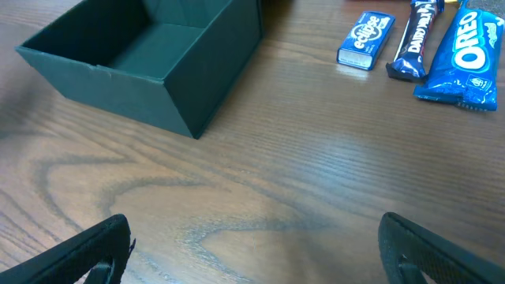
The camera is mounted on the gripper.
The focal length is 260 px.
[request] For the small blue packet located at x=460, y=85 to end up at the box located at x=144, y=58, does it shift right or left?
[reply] left
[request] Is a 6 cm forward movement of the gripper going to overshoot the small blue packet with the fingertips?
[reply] no
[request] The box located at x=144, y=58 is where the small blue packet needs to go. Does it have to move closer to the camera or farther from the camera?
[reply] farther
